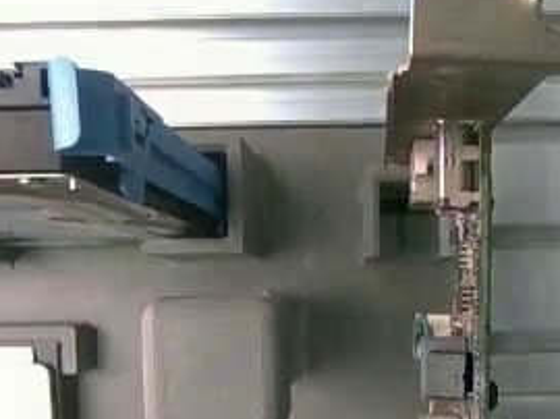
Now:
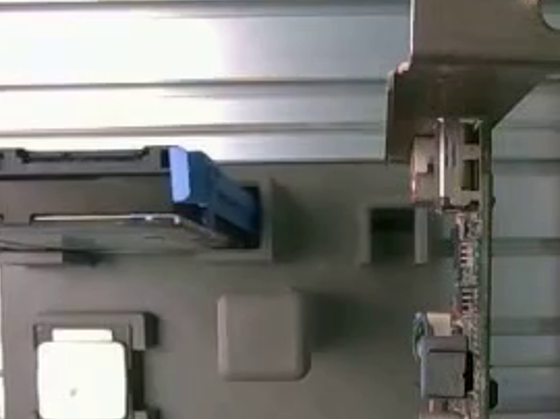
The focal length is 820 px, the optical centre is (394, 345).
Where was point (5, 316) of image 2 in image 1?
out of view
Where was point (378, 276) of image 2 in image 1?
[386, 275]
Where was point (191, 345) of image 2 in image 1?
[141, 367]
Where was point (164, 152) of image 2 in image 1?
[44, 71]
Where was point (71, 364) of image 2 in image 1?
out of view
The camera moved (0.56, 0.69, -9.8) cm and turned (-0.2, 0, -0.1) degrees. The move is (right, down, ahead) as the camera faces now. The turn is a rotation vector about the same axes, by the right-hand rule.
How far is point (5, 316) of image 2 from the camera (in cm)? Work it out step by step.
Match in image 1: out of view, so can't triangulate
Depth by eye ≈ 40.0 cm
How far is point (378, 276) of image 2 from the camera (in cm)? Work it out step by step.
Match in image 1: (386, 275)
Lens distortion: small
With the camera's turn undone = (386, 275) rotated by (0.2, 0, 0.1) degrees = (386, 272)
Parallax in x = 386 − 378 = 8 px, too small to triangulate
Depth by eye ≈ 40.2 cm
